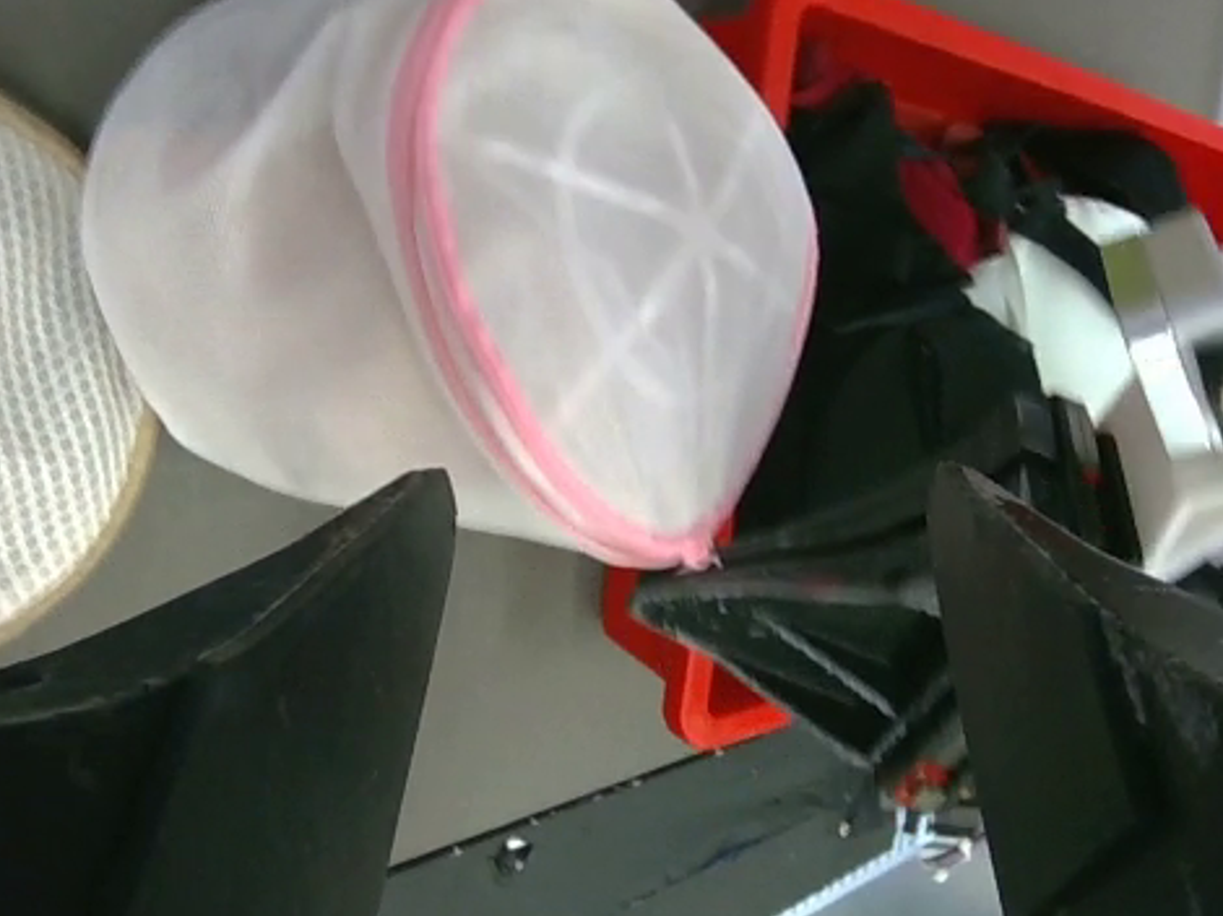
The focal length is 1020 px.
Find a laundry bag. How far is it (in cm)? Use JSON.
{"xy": [472, 217], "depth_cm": 22.2}
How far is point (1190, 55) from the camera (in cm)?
71.6
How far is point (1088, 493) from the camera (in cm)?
24.2
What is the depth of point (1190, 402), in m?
0.211
